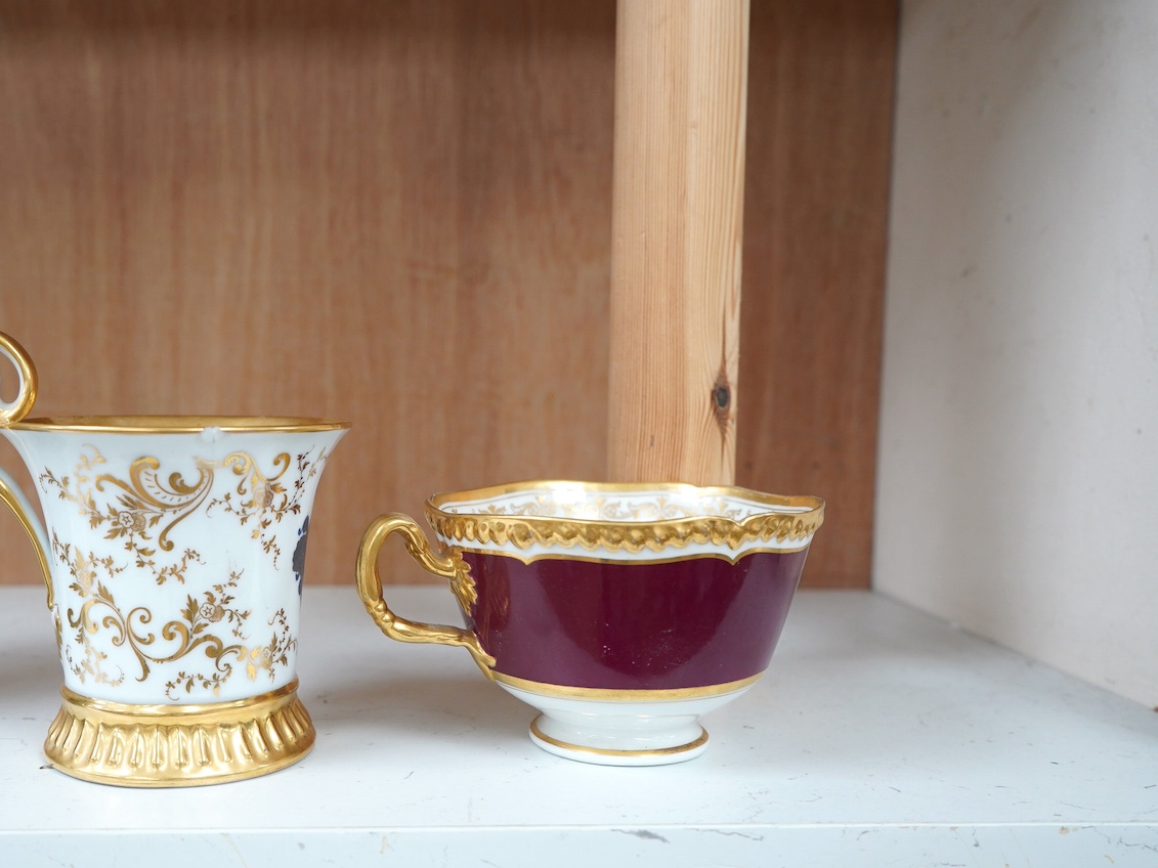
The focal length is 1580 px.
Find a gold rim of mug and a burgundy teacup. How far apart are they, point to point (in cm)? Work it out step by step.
Gold rim of mug: at (182, 422), depth ≈ 39.8 cm
Burgundy teacup: at (610, 601), depth ≈ 39.5 cm
Offset across the image ≈ 11.6 cm
Depth offset = 39.8 − 39.5 = 0.3 cm
Total distance = √(offset across the image² + depth offset²) = √(11.6² + 0.3²) = 11.6 cm
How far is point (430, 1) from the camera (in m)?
0.613
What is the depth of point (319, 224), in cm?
62.4
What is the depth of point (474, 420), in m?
0.639
